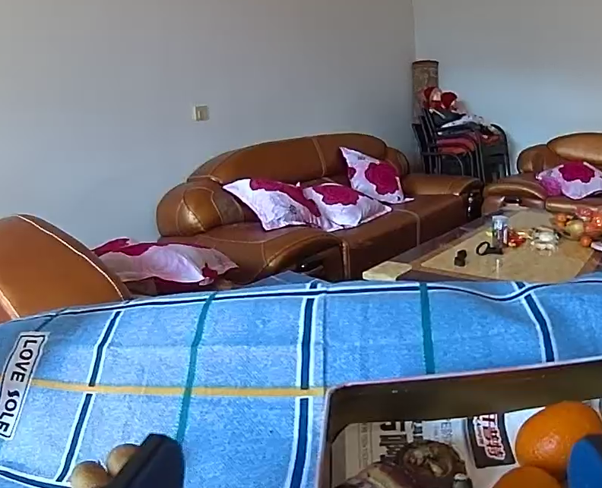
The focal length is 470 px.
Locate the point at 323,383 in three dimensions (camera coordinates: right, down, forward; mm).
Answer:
(13, 87, 283)

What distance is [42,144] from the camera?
2.021m

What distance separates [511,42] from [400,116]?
1.295 meters

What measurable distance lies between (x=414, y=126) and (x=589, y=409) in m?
4.101

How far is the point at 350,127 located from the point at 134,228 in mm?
1983

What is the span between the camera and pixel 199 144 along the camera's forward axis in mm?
2716

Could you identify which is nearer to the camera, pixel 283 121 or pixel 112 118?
pixel 112 118

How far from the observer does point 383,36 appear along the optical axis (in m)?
3.939

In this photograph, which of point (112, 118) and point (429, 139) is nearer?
point (112, 118)

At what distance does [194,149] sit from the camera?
8.836ft

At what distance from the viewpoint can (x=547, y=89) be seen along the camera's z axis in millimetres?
3591

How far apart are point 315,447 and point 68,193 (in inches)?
89.80

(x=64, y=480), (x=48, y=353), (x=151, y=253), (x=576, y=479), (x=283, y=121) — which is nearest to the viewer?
(x=576, y=479)

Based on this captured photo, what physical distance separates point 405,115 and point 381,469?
14.287ft

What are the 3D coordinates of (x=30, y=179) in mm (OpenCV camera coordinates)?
(-1332, -352, 1997)

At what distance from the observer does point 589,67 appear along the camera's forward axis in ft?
10.845

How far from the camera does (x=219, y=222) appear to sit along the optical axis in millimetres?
2359

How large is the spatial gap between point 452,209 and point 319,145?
0.999 metres

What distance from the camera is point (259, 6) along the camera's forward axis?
2.933 meters

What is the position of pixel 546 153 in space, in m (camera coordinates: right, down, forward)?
(1.953, -0.794, 3.371)

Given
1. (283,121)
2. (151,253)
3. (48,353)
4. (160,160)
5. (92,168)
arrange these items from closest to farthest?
(48,353)
(151,253)
(92,168)
(160,160)
(283,121)

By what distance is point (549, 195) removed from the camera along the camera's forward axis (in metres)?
2.947

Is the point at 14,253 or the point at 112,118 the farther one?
the point at 112,118
